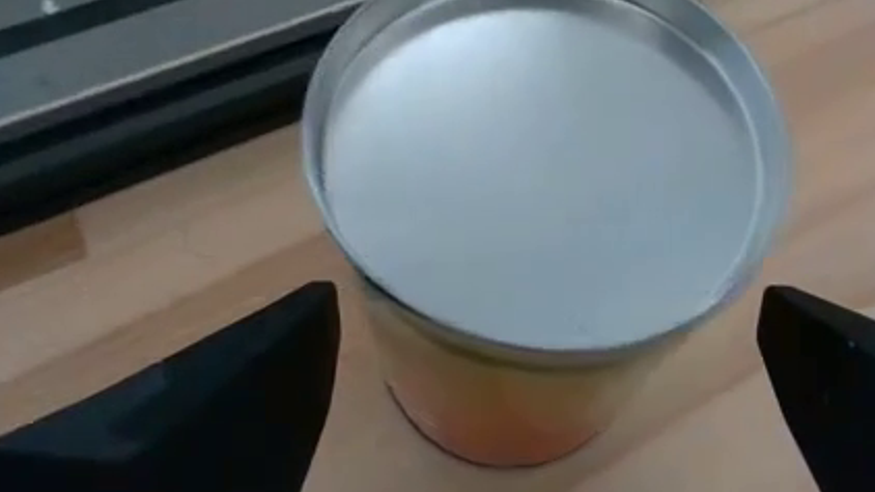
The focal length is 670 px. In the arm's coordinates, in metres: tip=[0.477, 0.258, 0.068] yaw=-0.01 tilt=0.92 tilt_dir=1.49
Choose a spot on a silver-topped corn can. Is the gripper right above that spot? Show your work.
Silver-topped corn can: pixel (540, 189)
Spot straight below the gripper: (564, 322)
Offset right in the image ≈ -0.008 m
Offset up in the image ≈ 0.002 m
Image right, in the arm's axes = (cos(yaw), sin(yaw)) = (cos(-0.01), sin(-0.01)) = (1.000, -0.010)
Image up, in the arm's axes = (-sin(yaw), cos(yaw)) = (0.010, 1.000)
Move = offset right * image right + offset up * image up = -0.008 * (1.000, -0.010) + 0.002 * (0.010, 1.000) = (-0.008, 0.002) m
Target = tip + move = (0.477, 0.258) + (-0.008, 0.002) = (0.469, 0.260) m
Length of the move = sqrt((-0.008)^2 + 0.002^2) = 0.008 m
Lined up (within 0.02 m)? 0.008 < 0.02, so yes
